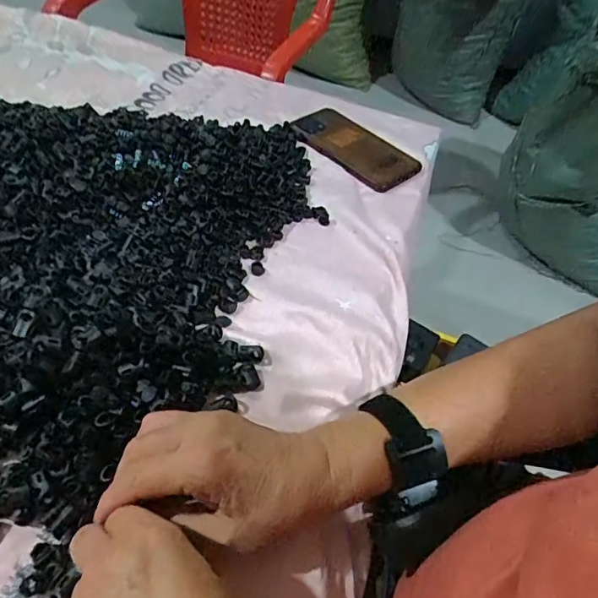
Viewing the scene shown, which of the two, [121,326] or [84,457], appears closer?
[84,457]

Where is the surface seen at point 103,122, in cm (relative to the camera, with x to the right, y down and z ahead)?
(-21.0, -19.0, 52.9)

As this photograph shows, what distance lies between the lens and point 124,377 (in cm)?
35.1

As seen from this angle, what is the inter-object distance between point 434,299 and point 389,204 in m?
0.713

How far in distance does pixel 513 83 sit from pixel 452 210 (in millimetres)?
691

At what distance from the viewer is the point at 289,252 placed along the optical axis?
19.14 inches

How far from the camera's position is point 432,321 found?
127.7cm

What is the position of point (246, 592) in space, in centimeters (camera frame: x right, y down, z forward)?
(-3.2, 17.5, 29.5)

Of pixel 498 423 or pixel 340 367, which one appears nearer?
pixel 498 423

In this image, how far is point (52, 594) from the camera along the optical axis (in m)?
0.286

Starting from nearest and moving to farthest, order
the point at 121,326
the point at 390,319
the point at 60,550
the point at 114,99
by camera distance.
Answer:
the point at 60,550 → the point at 121,326 → the point at 390,319 → the point at 114,99

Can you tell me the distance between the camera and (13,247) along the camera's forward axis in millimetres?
412

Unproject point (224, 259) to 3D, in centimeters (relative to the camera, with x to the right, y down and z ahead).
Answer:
(-6.9, -3.6, 45.4)

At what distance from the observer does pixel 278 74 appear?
1.106 m

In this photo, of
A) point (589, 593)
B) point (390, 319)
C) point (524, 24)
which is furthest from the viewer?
point (524, 24)

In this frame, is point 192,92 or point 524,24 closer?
point 192,92

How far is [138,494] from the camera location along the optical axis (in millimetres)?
275

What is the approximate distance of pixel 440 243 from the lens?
127.1 cm

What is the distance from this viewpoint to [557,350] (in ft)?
1.063

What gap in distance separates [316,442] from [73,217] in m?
0.317

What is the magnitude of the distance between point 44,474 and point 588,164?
1.086 meters

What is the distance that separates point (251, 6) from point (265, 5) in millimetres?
42

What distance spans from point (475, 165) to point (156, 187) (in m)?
1.313
